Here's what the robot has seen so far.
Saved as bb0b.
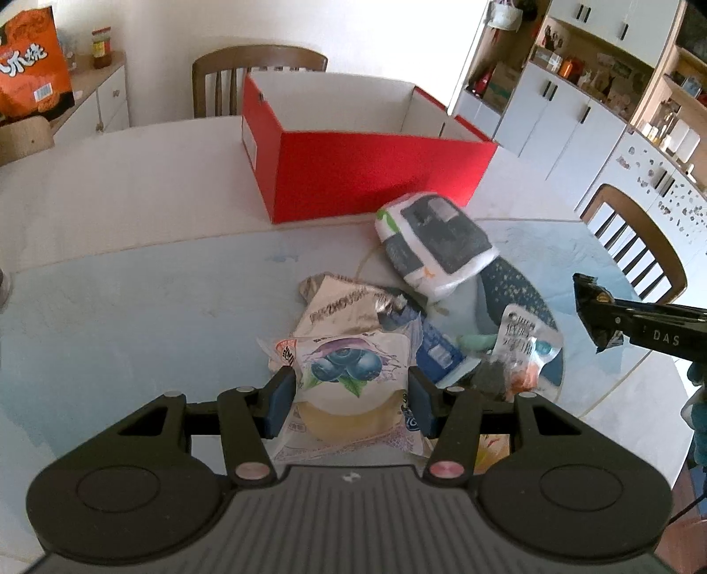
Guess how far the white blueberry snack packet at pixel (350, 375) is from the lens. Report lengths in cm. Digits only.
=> 13.7
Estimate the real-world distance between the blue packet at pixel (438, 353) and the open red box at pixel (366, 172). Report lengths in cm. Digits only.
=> 19.7
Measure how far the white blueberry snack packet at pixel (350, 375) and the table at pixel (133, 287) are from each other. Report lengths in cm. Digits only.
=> 23.3
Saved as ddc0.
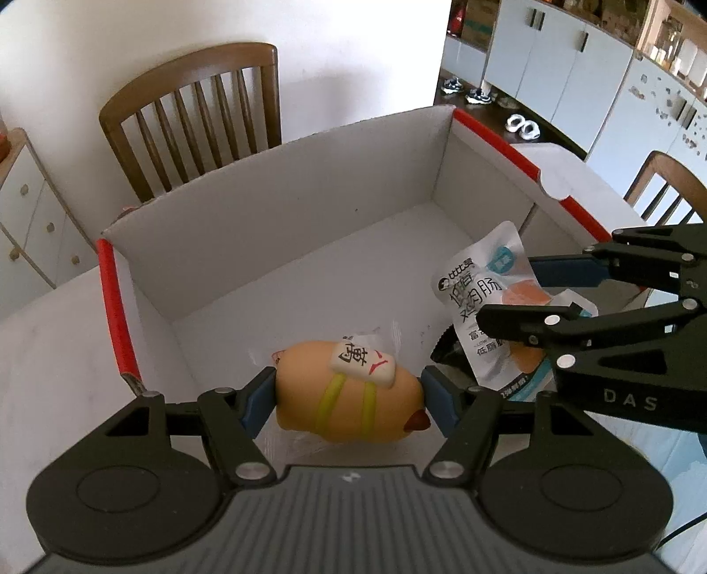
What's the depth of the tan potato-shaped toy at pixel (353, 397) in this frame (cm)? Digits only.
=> 13.0
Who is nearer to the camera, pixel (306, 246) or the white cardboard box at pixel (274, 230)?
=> white cardboard box at pixel (274, 230)
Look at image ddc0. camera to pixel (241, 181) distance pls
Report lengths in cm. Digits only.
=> 18.8
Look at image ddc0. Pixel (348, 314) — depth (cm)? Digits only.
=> 25.3
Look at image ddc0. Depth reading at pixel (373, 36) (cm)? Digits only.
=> 76.8
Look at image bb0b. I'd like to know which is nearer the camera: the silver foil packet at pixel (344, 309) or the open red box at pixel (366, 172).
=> silver foil packet
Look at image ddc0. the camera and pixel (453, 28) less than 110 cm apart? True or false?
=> False.
